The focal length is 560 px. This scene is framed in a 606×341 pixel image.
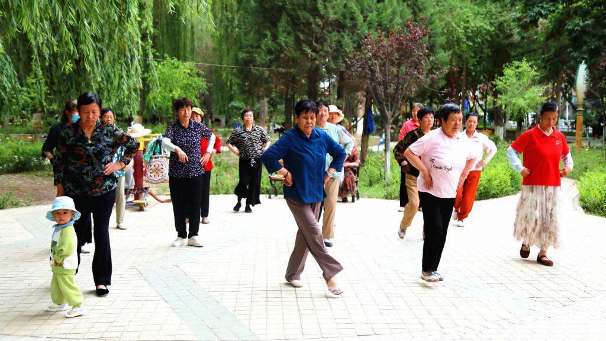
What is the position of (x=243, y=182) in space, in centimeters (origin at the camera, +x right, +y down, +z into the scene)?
(-111, 23, 1051)

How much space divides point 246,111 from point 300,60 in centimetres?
1153

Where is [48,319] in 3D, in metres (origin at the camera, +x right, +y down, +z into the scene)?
(-2.15, 1.25, 4.73)

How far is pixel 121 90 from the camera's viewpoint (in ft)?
38.5

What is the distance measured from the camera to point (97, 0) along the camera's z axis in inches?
319

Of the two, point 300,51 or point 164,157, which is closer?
point 164,157

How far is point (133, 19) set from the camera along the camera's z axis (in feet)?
31.4

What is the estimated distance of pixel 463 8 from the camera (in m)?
31.9

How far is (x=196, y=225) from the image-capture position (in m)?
7.60

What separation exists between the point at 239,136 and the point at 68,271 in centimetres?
576

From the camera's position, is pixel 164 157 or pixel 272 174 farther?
pixel 272 174

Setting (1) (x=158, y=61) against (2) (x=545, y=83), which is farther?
(2) (x=545, y=83)

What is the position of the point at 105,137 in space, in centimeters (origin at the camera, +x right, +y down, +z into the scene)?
(-186, -32, 529)

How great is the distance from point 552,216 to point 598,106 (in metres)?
47.5

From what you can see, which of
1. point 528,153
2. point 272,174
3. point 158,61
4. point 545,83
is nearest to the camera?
point 528,153

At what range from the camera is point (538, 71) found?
34875 millimetres

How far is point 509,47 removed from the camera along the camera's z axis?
3756cm

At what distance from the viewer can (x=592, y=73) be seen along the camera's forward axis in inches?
1043

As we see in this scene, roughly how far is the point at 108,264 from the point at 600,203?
9487 millimetres

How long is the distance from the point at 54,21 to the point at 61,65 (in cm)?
247

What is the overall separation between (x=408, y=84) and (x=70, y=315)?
13945 millimetres

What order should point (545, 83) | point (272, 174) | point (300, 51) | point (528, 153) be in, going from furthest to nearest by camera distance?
point (545, 83), point (300, 51), point (272, 174), point (528, 153)

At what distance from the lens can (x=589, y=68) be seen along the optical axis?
20125 mm
